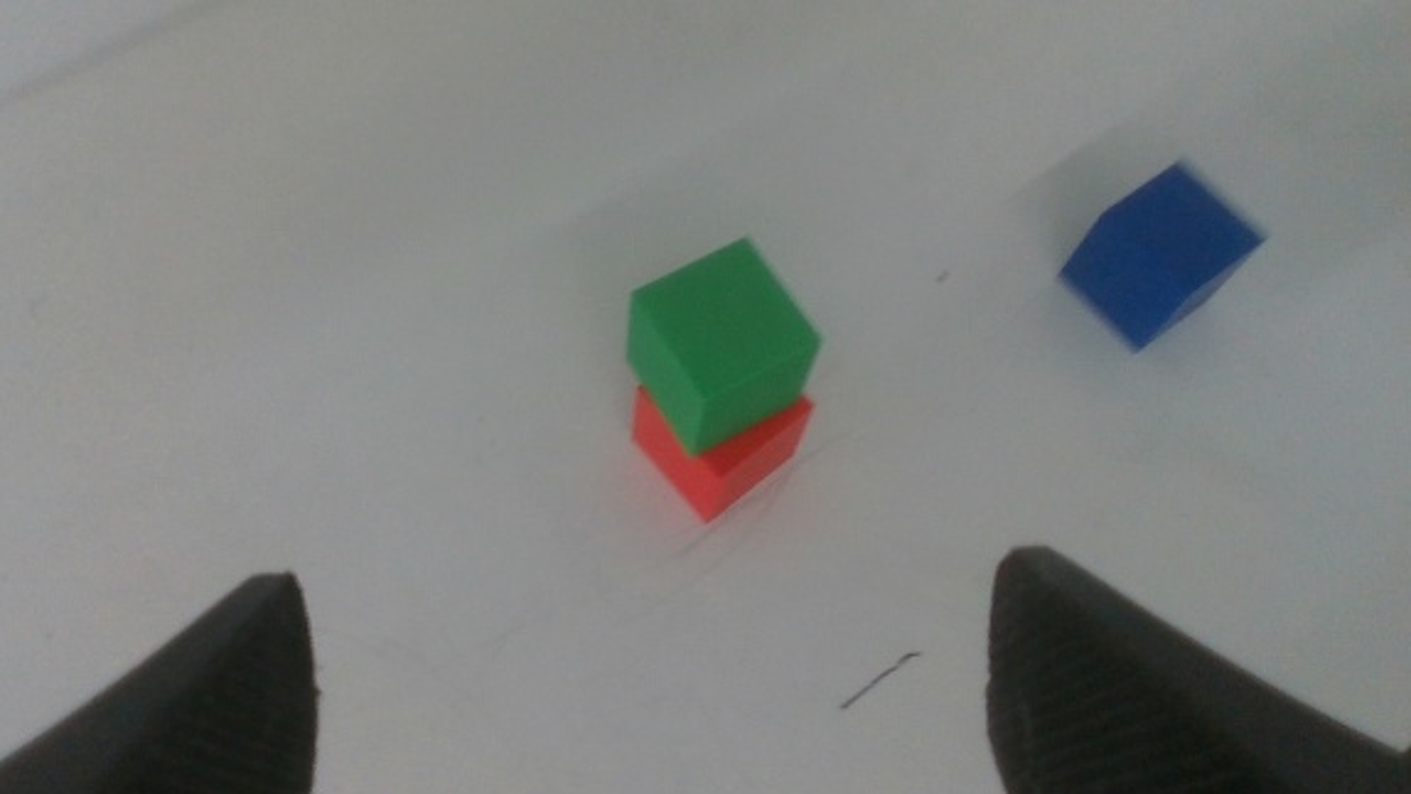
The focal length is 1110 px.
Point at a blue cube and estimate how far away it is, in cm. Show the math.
Location: (1161, 249)
Edge pixels: (1099, 311), (1214, 196)
Apparent size = sqrt((1214 - 1099)**2 + (311 - 196)**2) = 163 px
Physical size ~ 6.7 cm
Distance from the camera = focal length * physical size / apparent size = 1110 * 6.7 / 163 = 45.6 cm
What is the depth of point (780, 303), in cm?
38.4
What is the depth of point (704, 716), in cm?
42.5
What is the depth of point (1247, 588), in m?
0.450
